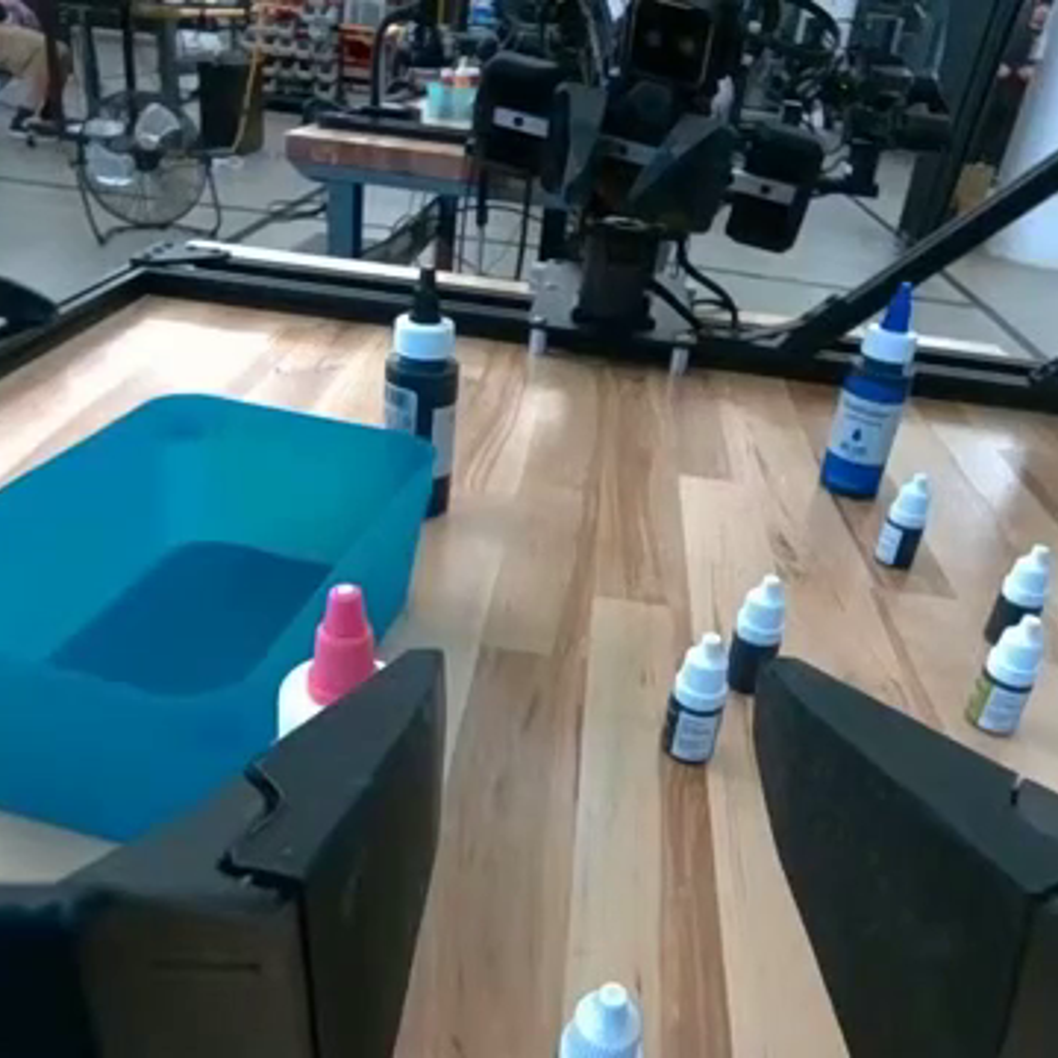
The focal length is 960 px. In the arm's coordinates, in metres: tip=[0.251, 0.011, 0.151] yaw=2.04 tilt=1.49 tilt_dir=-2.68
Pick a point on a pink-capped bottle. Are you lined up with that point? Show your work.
Pink-capped bottle: at (339, 648)
Where the gripper would land if lowered straight down: below the picture
Error right in the picture ≈ -0.048 m
Error up in the picture ≈ 0.083 m
Picture right, in the arm's axes = (cos(yaw), sin(yaw)) = (cos(2.04), sin(2.04)) = (-0.452, 0.892)
Picture up, in the arm's axes = (-sin(yaw), cos(yaw)) = (-0.892, -0.452)
Move = error right × picture right + error up × picture up = -0.048 × (-0.452, 0.892) + 0.083 × (-0.892, -0.452) = (-0.052, -0.080) m
New position = tip + move = (0.251, 0.011) + (-0.052, -0.080) = (0.199, -0.069) m
Length of the move = √((-0.052)² + (-0.080)²) = 0.095 m
Lined up (within 0.02 m)? 0.095 ≥ 0.02, so no
